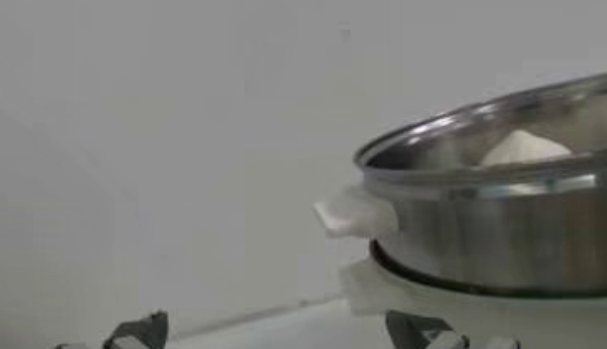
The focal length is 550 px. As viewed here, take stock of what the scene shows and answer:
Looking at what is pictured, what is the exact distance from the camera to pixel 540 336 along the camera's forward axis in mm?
305

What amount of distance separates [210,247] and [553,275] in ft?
1.58

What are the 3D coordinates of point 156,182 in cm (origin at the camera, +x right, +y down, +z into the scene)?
(-18.9, 1.1, 68.0)

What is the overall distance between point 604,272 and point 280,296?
0.49 meters

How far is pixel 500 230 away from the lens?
0.977 feet

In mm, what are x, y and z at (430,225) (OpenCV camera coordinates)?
(73, 30, 326)

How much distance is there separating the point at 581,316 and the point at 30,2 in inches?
25.34

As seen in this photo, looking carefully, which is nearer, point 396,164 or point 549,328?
point 549,328

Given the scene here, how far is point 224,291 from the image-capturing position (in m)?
0.71

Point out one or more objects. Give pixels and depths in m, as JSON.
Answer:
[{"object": "steamer", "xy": [576, 197], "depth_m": 0.276}]

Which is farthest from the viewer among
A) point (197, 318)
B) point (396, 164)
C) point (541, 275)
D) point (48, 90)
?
point (197, 318)

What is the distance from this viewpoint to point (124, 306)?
70.2 cm

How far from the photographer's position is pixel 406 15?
2.217ft

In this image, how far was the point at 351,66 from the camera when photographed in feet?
2.23

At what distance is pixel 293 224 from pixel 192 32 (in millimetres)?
270

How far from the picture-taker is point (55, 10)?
0.63 meters

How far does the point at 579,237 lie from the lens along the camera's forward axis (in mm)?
280

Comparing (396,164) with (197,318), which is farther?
(197,318)
